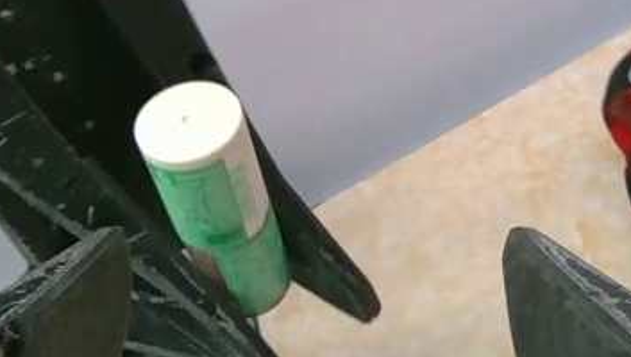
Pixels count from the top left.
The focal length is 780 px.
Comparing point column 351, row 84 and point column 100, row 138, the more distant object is point column 351, row 84.
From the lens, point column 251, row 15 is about 70 cm away.
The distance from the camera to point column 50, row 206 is 19 cm.
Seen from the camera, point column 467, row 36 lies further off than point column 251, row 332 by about 57 cm.
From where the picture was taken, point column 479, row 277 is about 59 cm away.
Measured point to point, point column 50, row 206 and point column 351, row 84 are 58 cm apart.
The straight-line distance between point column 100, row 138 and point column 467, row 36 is 59 cm.
